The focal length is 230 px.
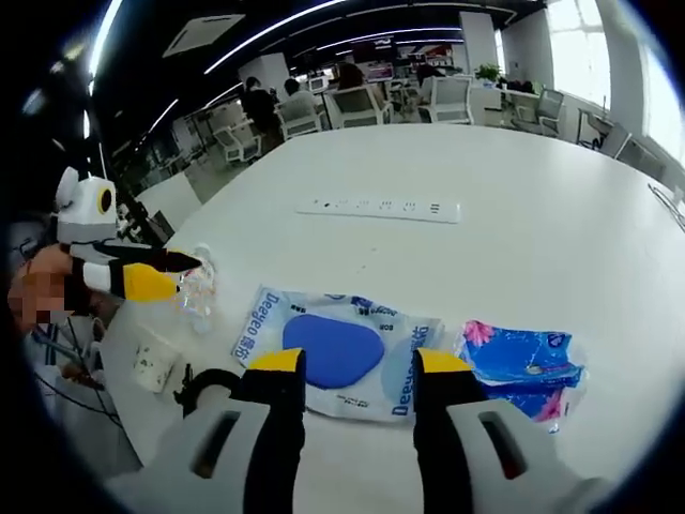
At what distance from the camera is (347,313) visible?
0.803 ft

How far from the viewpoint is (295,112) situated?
7.815 ft

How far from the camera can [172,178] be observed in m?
1.467

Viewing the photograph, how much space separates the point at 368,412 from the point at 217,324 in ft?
0.781

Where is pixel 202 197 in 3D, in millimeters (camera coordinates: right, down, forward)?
(-2380, -814, 2894)

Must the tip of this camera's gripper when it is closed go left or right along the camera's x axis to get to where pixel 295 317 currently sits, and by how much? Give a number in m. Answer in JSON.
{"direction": "left", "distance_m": 0.078}

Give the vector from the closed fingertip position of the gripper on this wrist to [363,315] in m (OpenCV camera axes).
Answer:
(-0.002, 0.015, 0.106)

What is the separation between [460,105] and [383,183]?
214.7 centimetres

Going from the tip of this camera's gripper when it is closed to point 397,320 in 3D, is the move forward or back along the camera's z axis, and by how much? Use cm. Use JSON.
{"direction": "forward", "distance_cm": 8.7}

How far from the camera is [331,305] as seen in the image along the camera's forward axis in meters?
0.253

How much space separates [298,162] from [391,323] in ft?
1.982

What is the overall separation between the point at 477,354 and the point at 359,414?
0.120 meters

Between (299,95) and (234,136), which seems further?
(234,136)

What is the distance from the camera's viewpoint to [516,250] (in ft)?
0.819

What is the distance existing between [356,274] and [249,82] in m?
3.656

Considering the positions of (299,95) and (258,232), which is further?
(299,95)

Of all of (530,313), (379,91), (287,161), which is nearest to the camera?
(530,313)

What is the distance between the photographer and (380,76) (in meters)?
2.394

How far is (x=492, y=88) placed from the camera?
6.229ft

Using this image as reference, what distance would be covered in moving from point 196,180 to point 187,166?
852 millimetres

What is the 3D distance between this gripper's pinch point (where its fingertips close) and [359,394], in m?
0.083

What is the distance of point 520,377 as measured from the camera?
0.404 ft

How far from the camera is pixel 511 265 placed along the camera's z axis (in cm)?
23.6

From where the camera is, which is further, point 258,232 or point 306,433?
point 258,232

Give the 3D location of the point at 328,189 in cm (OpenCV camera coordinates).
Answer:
(-5.7, -13.0, 47.0)

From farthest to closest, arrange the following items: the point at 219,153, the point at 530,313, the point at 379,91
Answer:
1. the point at 219,153
2. the point at 379,91
3. the point at 530,313

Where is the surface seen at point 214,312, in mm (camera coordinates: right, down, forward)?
(-210, 94, 283)
